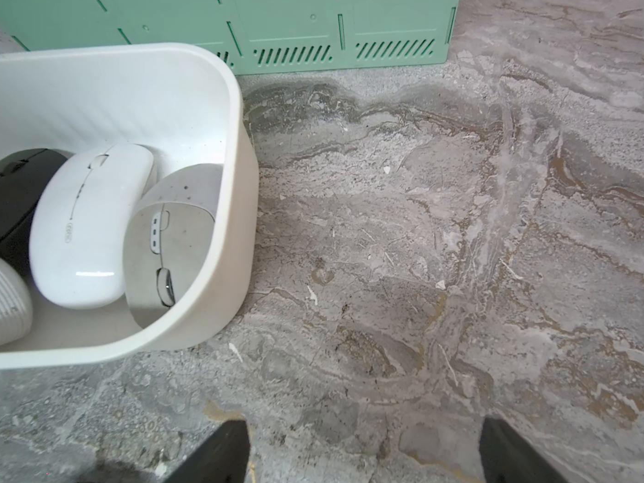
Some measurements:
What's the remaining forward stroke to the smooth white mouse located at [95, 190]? roughly 12.7cm
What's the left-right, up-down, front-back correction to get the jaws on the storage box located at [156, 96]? left 14.6cm; up 8.7cm; forward 16.4cm
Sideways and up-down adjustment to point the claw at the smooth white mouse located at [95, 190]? left 17.6cm; up 3.8cm
